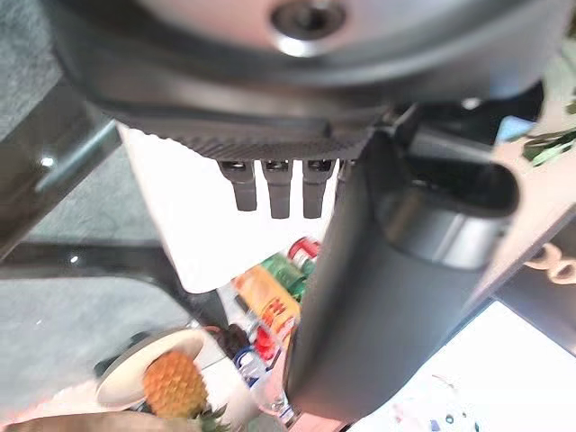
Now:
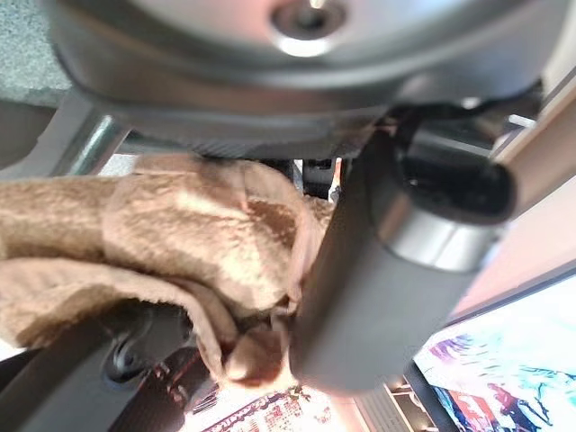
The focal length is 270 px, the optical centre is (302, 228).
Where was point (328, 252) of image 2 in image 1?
on the gripper
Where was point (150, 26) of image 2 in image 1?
on the gripper
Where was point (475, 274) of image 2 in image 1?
on the gripper
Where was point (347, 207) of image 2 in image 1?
on the gripper
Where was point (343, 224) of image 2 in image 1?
on the gripper
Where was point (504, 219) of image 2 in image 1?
on the gripper
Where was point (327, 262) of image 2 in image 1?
on the gripper
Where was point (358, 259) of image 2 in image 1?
on the gripper
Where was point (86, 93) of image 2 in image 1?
on the gripper
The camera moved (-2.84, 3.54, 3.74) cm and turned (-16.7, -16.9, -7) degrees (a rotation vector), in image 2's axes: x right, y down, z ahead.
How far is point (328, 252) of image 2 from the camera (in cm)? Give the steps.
Same point in image 1: it moves with the camera, so can't triangulate
Estimated depth ≈ 7.2 cm
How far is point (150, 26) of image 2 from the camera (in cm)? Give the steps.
Same point in image 1: it moves with the camera, so can't triangulate
Estimated depth ≈ 4.3 cm
